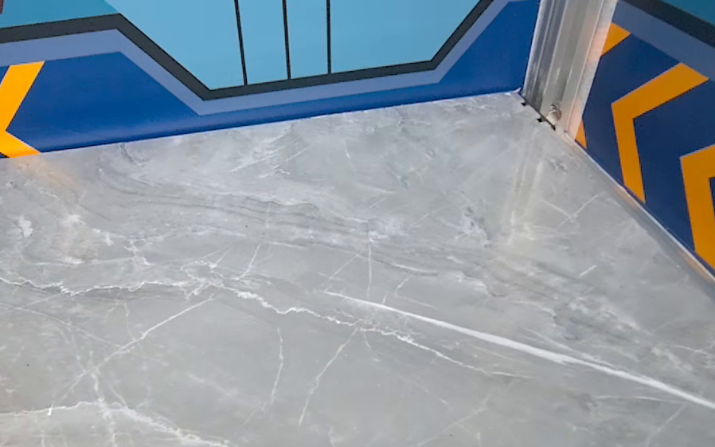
Say which is nearer to the lens: the spot at pixel column 443, row 437 or the spot at pixel column 549, row 82.
=> the spot at pixel column 443, row 437
How far would I have to move to get from the spot at pixel column 39, row 204 to the spot at pixel column 191, row 6 in a straight line? (in centimeters) Roughly is fine.
=> 18 centimeters
What's the distance between the spot at pixel column 549, row 82 and the spot at pixel column 443, row 369? (in centimeters) Roughly is fine.
=> 33 centimeters
I need to know which is nearer the camera, the spot at pixel column 415, row 60 or the spot at pixel column 209, row 232.
=> the spot at pixel column 209, row 232
depth check: the spot at pixel column 191, row 6 vs the spot at pixel column 39, row 204, which is farther
=> the spot at pixel column 191, row 6
How far off is the spot at pixel column 443, row 369 from whoever took this picture? (in centimeters) Roughly is fine.
=> 25 centimeters
